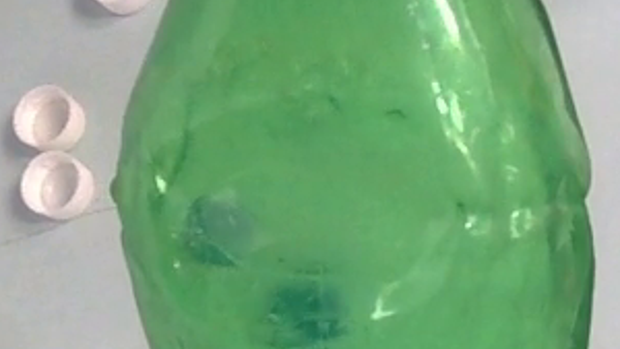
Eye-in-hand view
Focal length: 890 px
<question>If this photo were cut into a left photo and a right photo, which one, right or left, would the white bottle cap at (56, 188) mostly be missing from?
a. right b. left</question>
<answer>a</answer>
<question>If a ripple spread out evenly in all directions from the camera, which object would it pass first, the white bottle cap at (56, 188) or the green bottle at (354, 178)?
a. the white bottle cap b. the green bottle</question>
<answer>b</answer>
<question>Would sliding the white bottle cap at (56, 188) rightward in the image start closing the horizontal gap to the green bottle at (354, 178)?
a. no b. yes</question>
<answer>b</answer>
<question>Adding atmospheric haze in post, where far objects fade toward gray, which of the white bottle cap at (56, 188) or the green bottle at (354, 178) would fade more toward gray?
a. the white bottle cap b. the green bottle</question>
<answer>a</answer>
